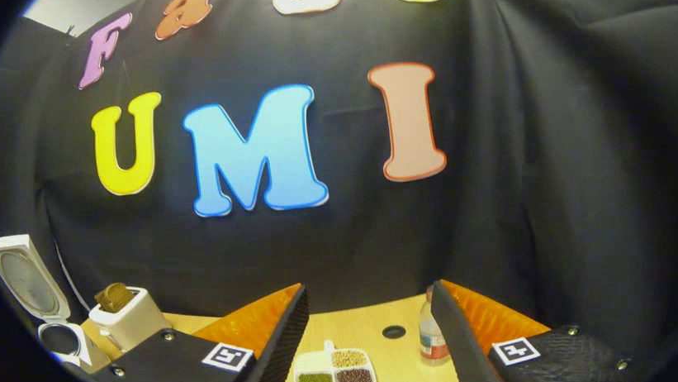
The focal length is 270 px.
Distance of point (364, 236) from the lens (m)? 0.603 metres
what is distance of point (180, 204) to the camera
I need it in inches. 22.6 inches
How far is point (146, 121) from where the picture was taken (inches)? 21.5 inches
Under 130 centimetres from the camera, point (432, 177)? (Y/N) Y
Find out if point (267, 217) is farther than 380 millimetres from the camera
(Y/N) Y
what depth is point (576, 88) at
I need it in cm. 35.2 centimetres
